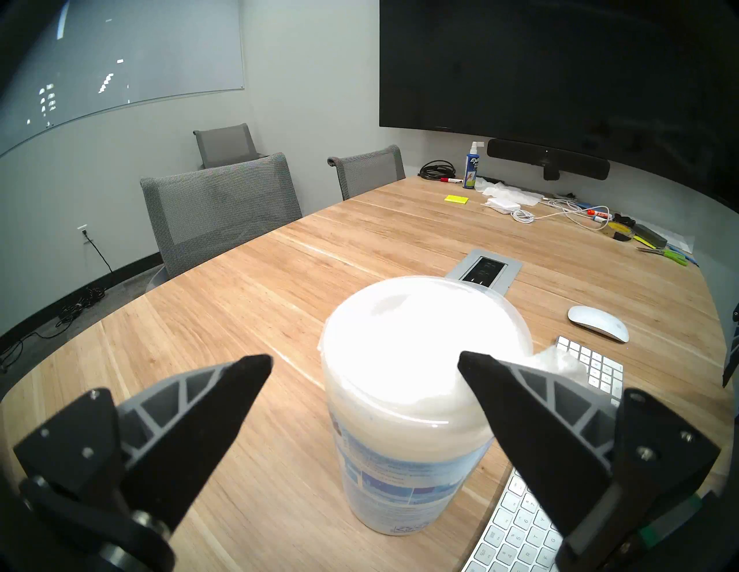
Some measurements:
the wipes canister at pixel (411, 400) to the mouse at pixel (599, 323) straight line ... 49 cm
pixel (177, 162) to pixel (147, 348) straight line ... 205 cm
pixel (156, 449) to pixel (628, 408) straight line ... 10 cm
